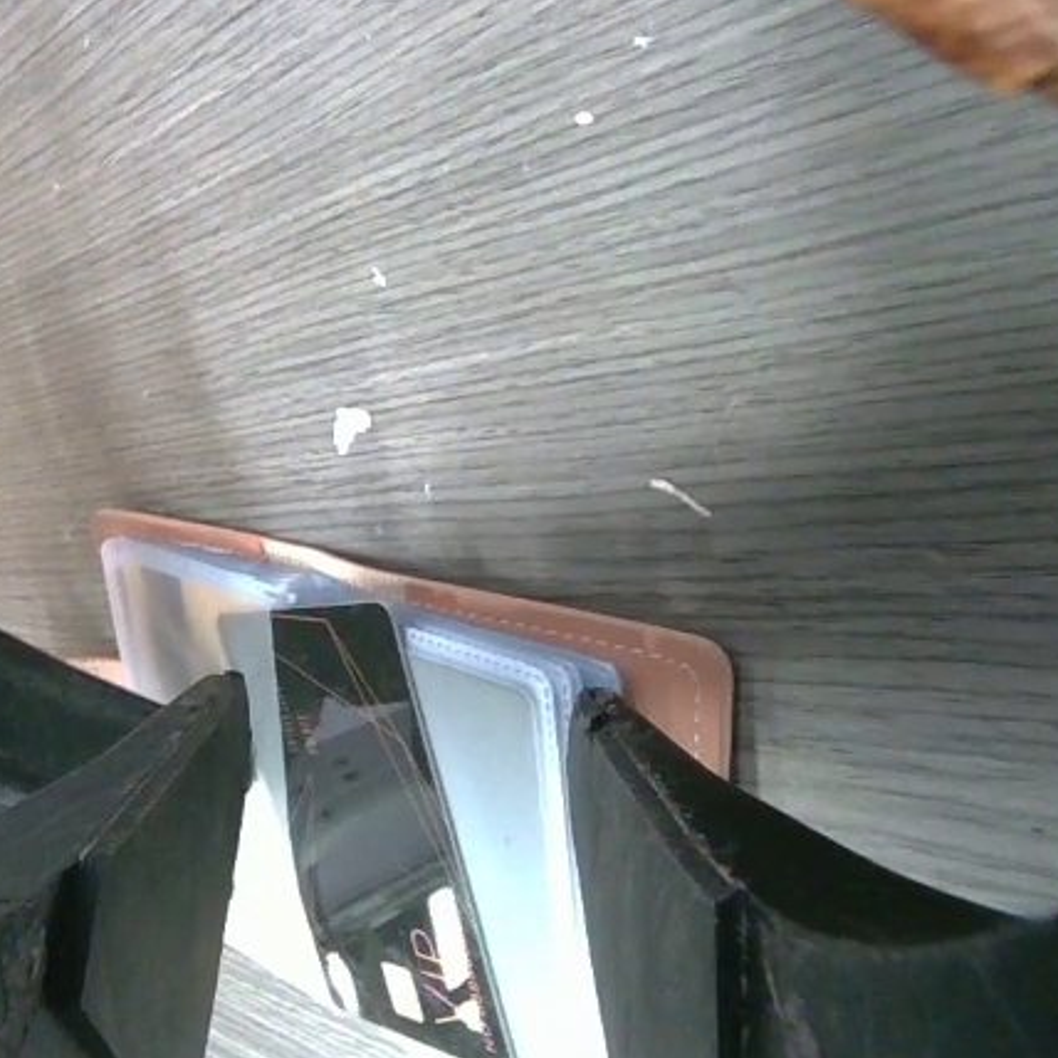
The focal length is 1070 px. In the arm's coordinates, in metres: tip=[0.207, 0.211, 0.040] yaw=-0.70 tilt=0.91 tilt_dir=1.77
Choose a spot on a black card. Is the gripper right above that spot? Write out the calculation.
Black card: pixel (376, 839)
Spot straight below the gripper: (495, 663)
Offset right in the picture ≈ -0.025 m
Offset up in the picture ≈ -0.042 m
Picture right, in the arm's axes = (cos(yaw), sin(yaw)) = (cos(-0.70), sin(-0.70)) = (0.765, -0.644)
Picture up, in the arm's axes = (-sin(yaw), cos(yaw)) = (0.644, 0.765)
Move = offset right × picture right + offset up × picture up = -0.025 × (0.765, -0.644) + (-0.042) × (0.644, 0.765) = (-0.046, -0.016) m
New position = tip + move = (0.207, 0.211) + (-0.046, -0.016) = (0.161, 0.195) m
Length of the move = √((-0.046)² + (-0.016)²) = 0.049 m
Lined up (within 0.02 m)? 0.049 ≥ 0.02, so no
